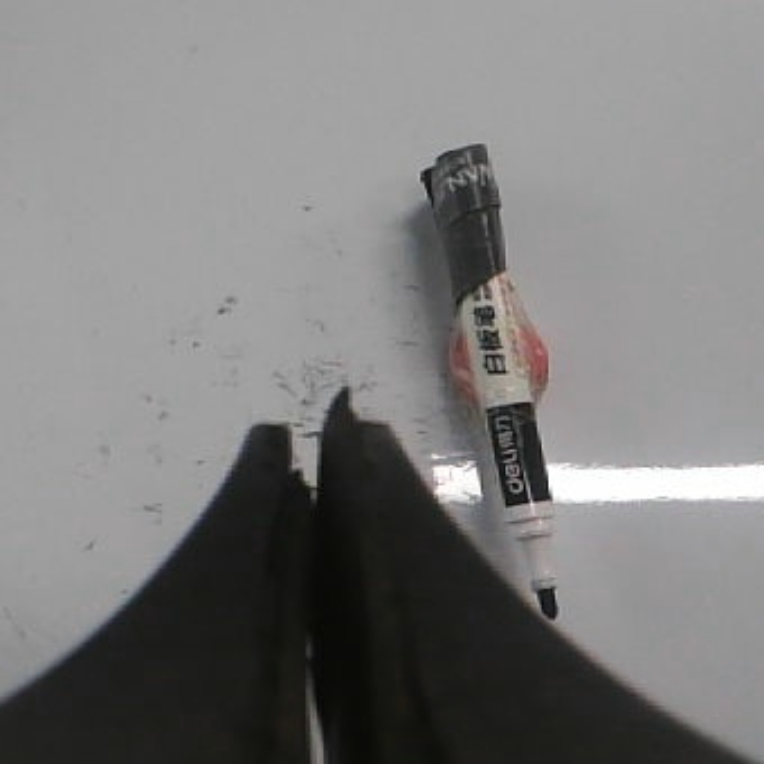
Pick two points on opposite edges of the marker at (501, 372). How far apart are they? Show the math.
True size ~ 11.3 cm
Opposite edges: (438, 161), (551, 536)
Size in pixels = sqrt((551 - 438)**2 + (536 - 161)**2) = 392 px
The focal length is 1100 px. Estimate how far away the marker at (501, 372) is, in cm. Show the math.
Distance from the camera = focal length * true size / size in pixels = 1100 * 11.3 / 392 = 31.7 cm
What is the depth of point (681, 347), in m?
0.343
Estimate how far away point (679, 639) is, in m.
0.321
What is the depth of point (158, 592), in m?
0.085
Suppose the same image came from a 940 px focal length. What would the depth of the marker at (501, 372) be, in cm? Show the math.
Distance from the camera = focal length * true size / size in pixels = 940 * 11.3 / 392 = 27.1 cm
